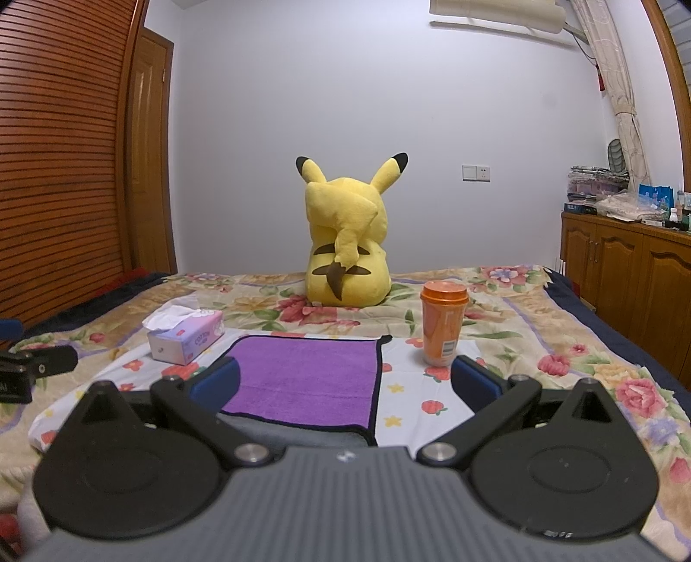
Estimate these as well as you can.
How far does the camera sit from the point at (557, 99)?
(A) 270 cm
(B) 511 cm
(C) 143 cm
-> C
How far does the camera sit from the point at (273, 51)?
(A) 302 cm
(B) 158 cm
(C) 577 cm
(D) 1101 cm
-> B
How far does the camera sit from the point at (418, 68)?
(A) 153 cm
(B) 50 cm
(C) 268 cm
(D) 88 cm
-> A
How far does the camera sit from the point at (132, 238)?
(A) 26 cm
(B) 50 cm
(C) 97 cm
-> C
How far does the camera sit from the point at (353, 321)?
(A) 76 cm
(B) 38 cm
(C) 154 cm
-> A
